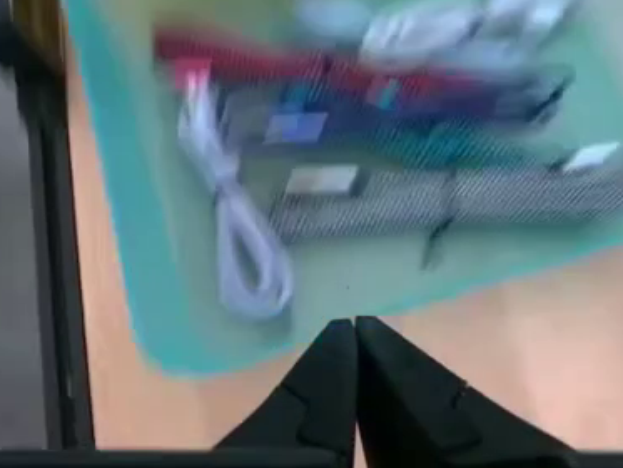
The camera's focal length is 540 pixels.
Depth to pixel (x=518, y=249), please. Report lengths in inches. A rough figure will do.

10

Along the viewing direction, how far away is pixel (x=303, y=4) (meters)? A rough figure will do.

0.27

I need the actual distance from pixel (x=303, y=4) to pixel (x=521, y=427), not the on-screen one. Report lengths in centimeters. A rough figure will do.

25

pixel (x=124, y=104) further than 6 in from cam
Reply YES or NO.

YES

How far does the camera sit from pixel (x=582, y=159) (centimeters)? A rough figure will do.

24

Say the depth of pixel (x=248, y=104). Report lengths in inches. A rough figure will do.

10

